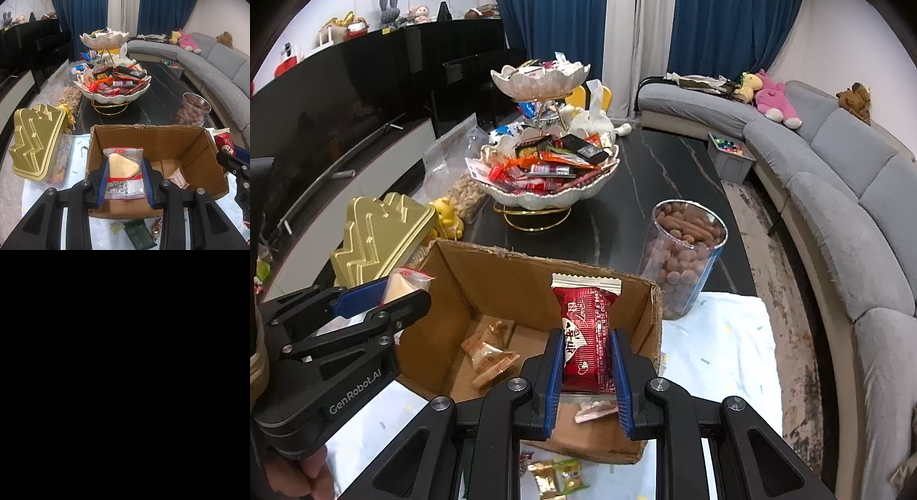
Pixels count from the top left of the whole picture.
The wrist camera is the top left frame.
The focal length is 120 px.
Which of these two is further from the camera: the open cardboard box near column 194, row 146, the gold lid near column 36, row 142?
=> the open cardboard box
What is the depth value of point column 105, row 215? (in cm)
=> 11.2 centimetres
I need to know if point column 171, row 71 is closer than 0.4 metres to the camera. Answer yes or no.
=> no
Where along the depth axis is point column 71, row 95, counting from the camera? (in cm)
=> 47.6 centimetres
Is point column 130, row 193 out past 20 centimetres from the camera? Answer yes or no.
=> no
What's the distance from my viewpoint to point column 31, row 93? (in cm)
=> 113.0 centimetres
